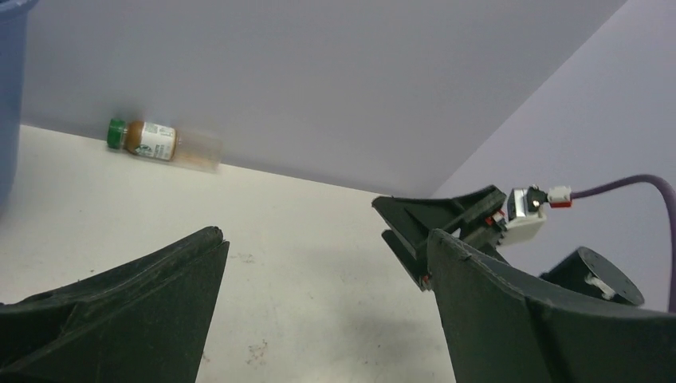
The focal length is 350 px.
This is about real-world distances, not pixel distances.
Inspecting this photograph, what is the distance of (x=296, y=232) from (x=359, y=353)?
22.8 centimetres

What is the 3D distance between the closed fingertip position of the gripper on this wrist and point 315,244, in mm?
484

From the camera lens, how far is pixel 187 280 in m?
0.112

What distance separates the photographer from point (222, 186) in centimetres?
60.6

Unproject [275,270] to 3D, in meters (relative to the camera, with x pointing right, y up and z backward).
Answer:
(-0.095, -0.118, -0.541)

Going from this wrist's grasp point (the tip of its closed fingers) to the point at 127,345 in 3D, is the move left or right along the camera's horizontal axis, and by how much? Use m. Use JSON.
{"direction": "left", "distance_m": 0.044}

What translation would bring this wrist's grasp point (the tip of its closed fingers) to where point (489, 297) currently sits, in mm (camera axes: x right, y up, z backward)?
(44, -9, 63)

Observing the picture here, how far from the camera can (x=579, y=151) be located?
680 mm

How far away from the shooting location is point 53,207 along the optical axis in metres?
0.430

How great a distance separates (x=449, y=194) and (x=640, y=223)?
404 mm

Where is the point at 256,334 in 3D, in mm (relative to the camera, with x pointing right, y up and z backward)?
(-106, -184, -455)

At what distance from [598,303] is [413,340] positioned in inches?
22.39

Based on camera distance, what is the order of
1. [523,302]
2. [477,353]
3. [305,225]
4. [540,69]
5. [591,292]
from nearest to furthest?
1. [523,302]
2. [477,353]
3. [591,292]
4. [305,225]
5. [540,69]

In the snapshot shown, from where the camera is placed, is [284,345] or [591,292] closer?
[591,292]

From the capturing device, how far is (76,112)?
0.512 meters

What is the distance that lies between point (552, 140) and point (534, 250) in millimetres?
236

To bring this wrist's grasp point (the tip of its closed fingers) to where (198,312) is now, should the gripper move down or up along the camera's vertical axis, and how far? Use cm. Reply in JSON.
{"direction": "down", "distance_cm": 2.4}

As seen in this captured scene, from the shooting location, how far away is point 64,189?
453 millimetres

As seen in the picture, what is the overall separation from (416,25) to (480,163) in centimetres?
42.0

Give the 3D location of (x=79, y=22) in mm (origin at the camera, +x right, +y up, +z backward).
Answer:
(-324, 218, -430)

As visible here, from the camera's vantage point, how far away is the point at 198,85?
53.5 centimetres

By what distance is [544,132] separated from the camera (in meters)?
0.741

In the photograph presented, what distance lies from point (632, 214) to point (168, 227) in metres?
0.770

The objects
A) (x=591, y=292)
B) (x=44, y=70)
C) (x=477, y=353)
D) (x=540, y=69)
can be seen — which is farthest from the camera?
(x=540, y=69)

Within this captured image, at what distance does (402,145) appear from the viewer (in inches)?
30.53

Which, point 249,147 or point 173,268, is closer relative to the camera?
point 173,268

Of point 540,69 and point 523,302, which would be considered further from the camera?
point 540,69
